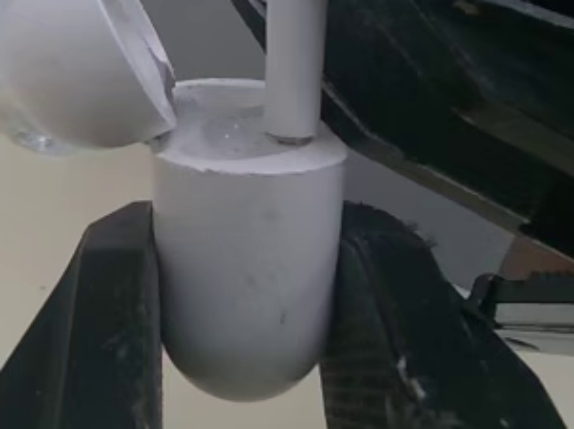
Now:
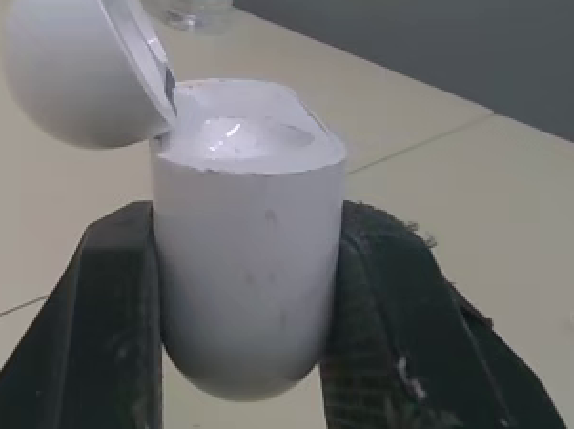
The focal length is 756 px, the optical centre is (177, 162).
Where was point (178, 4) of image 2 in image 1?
[31, 114]
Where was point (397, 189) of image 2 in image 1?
hidden
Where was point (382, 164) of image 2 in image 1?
hidden
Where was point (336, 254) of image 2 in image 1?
on the gripper
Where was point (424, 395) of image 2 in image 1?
on the gripper
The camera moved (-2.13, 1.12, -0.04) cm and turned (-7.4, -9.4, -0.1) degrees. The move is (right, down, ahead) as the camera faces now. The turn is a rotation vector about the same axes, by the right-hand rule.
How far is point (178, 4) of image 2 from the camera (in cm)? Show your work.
Same point in image 1: (31, 114)
Lens distortion: small
Corrected for the turn = (31, 114) rotated by (7.4, 9.4, 0.1) degrees = (156, 16)
Parallax in x = 156 - 178 = -22 px
Pixels from centre = 156 - 177 = -21 px
Depth = (focal length * move right - pixels from centre * move ahead) / parallax = (756 * (-2.13) - (-21) * (-0.04)) / (-22) = (-1610.28 - 0.84) / (-22) = -1611.12 / (-22) = 73.2 cm
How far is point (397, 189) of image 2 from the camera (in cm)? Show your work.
Same point in image 1: hidden, so can't triangulate
Estimated depth ≈ 44.4 cm
